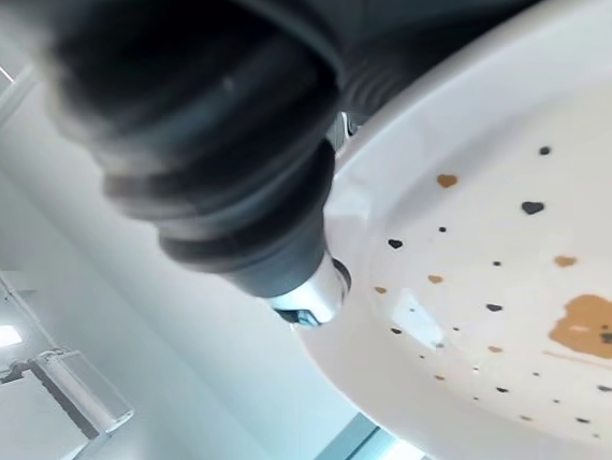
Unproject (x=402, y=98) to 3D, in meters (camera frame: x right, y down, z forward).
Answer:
(0.020, -0.028, 0.072)

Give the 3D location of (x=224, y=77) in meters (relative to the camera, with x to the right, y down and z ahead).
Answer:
(-0.012, -0.022, 0.049)

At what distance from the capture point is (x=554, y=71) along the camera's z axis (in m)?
0.067

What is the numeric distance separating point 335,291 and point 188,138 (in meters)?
0.073

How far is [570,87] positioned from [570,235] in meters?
0.053

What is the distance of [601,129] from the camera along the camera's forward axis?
0.259 ft

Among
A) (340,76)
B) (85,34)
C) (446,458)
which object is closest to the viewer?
(85,34)

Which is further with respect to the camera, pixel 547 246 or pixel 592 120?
pixel 547 246

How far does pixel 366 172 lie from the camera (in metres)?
0.089

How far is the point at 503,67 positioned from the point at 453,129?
1.7 centimetres

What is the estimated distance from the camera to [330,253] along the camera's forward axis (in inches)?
4.08

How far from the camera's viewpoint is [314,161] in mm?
67

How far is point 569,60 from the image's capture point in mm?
65

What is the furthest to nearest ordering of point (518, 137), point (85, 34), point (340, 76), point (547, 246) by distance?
point (547, 246) → point (518, 137) → point (340, 76) → point (85, 34)

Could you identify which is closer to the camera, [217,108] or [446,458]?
[217,108]

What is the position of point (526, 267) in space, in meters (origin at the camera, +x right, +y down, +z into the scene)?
(0.077, 0.013, 0.115)

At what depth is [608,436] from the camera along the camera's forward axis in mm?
160

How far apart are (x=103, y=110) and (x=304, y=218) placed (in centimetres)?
4.0

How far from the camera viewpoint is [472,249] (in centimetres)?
11.4

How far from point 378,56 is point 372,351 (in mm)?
134

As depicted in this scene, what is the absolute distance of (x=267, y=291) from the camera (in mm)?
86

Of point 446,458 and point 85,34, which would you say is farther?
point 446,458
